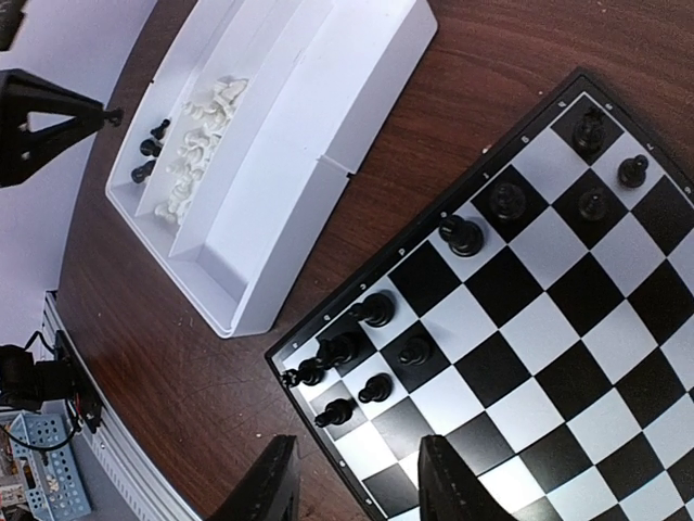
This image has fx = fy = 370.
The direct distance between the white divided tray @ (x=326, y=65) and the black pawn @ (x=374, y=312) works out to 19.5 centimetres.
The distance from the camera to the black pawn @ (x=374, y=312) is 20.2 centimetres.
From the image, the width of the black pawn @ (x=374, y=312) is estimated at 2.0 centimetres.
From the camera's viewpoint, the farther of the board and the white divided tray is the white divided tray.
